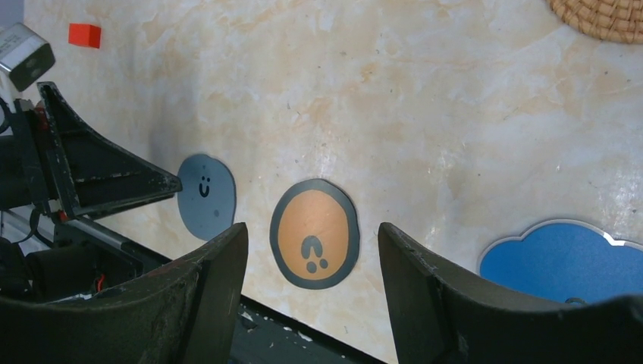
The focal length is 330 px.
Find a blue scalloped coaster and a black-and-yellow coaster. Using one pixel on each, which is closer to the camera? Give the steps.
Blue scalloped coaster: pixel (561, 263), depth: about 18.6 cm
Black-and-yellow coaster: pixel (313, 224), depth: about 26.6 cm
Depths: 18.6 < 26.6
Closer to the camera: blue scalloped coaster
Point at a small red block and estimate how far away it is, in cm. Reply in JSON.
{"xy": [83, 32], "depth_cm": 39.9}
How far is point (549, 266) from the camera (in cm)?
18.9
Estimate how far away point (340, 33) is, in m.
0.247
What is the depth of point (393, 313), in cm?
12.2
